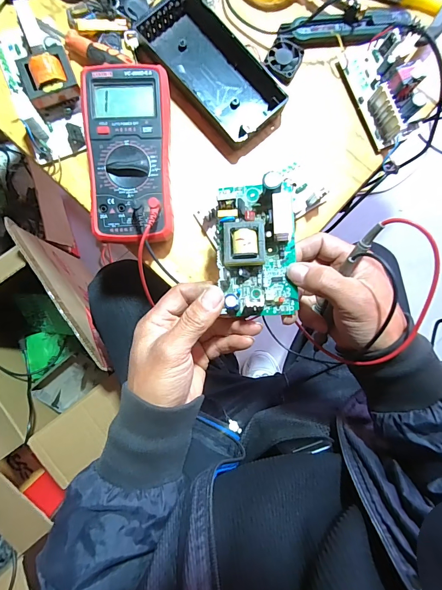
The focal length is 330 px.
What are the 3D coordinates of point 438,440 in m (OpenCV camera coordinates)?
(0.186, 0.124, 0.279)

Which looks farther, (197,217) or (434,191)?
(434,191)

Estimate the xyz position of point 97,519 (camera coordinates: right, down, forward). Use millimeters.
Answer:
(-94, 170, 249)

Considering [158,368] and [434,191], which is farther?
[434,191]

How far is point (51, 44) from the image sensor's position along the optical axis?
0.363 m

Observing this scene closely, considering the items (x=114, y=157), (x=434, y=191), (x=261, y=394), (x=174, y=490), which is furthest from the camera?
(x=434, y=191)

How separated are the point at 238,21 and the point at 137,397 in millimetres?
443

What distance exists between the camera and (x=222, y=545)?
0.254m

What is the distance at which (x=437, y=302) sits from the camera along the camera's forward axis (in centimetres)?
100.5

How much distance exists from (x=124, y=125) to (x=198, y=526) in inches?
14.61

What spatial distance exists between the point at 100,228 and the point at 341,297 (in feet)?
0.827

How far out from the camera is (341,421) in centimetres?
38.4

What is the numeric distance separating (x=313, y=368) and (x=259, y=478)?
23.4cm

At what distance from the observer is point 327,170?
0.405 m

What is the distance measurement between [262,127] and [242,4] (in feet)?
0.504

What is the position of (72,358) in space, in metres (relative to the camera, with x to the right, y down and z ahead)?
(-0.322, 0.138, 0.711)

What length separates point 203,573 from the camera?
206mm

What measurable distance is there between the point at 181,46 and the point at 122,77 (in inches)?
4.11

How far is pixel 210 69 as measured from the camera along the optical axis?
39.8 cm

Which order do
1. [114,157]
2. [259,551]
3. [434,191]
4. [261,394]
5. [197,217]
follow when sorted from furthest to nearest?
[434,191] → [261,394] → [197,217] → [114,157] → [259,551]

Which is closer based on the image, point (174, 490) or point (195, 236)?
point (174, 490)

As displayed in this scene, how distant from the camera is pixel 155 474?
0.272m

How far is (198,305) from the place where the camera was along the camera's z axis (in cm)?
26.8
